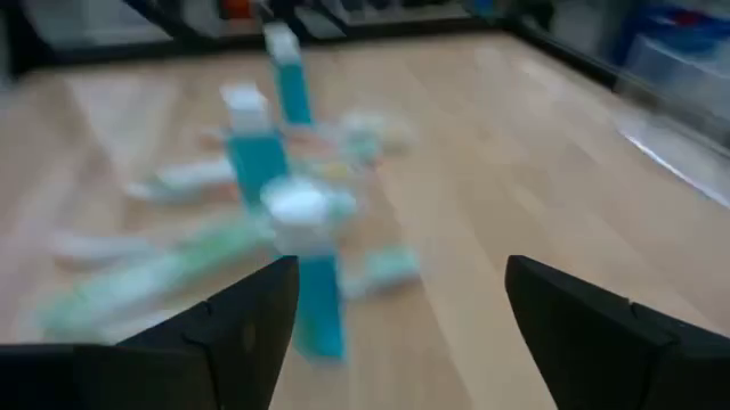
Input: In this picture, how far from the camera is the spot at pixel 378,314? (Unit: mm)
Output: 203 millimetres
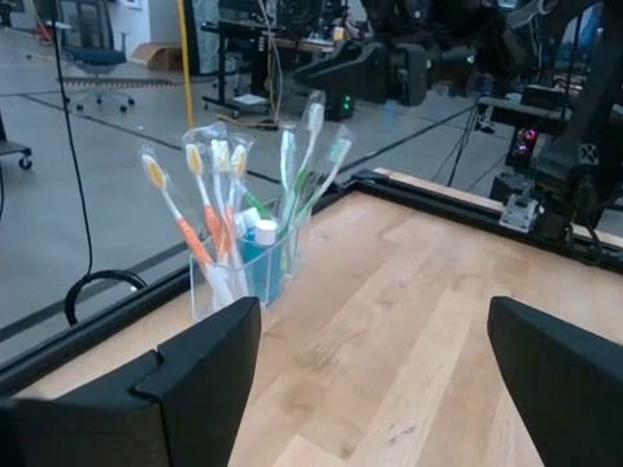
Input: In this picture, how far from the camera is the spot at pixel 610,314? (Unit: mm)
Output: 532 millimetres
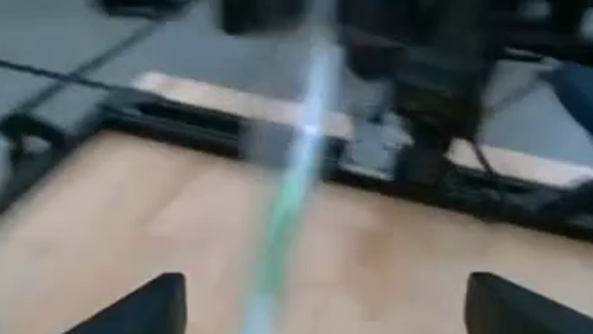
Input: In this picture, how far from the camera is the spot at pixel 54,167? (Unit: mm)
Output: 571 millimetres
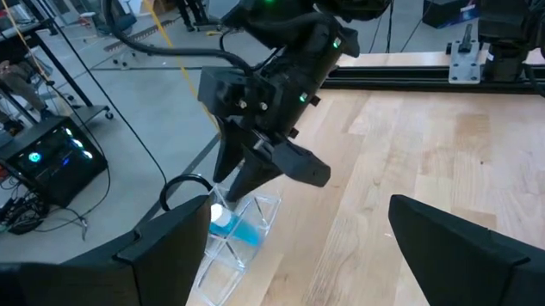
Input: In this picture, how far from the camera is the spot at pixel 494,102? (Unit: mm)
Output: 484 millimetres
